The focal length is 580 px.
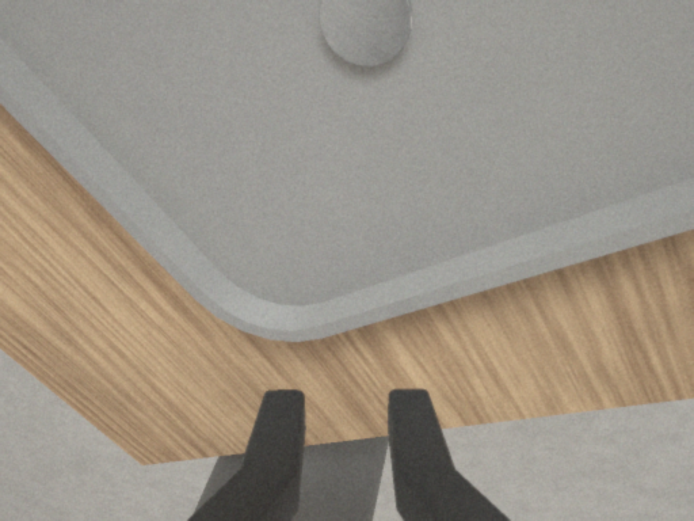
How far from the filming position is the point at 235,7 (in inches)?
4.85

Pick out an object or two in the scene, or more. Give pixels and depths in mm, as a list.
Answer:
- coin (366, 29): 118 mm

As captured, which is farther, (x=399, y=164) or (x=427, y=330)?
(x=427, y=330)

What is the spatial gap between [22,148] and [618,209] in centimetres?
16.2

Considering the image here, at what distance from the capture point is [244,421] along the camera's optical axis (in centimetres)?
24.0

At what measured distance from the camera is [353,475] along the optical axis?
0.948 ft

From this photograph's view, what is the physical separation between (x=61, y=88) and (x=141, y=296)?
78 millimetres

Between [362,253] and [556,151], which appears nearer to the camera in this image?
[556,151]

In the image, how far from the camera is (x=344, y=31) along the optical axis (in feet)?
0.39

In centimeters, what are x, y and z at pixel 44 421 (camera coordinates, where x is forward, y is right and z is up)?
(231.6, -121.2, -64.2)

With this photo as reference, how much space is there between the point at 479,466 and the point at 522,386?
5.742ft

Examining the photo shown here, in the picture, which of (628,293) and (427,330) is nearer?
(628,293)

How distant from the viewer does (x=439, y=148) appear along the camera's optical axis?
0.13 metres

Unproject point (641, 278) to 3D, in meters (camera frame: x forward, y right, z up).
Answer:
(0.148, 0.075, -0.005)

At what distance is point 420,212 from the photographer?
0.481 feet

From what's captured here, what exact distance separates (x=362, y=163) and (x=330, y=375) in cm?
9.1

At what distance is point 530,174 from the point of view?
132mm

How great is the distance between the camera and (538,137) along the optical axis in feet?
0.41
